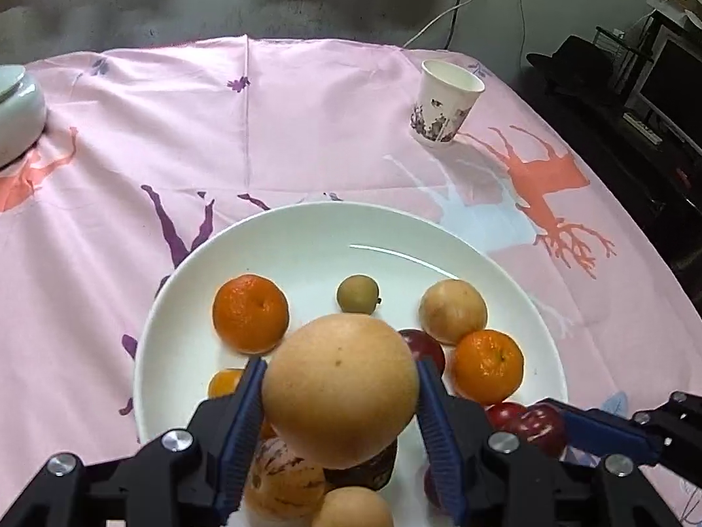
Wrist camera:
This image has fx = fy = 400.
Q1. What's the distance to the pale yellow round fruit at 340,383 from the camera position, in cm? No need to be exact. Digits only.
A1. 10

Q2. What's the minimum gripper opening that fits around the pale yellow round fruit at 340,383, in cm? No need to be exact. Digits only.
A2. 4

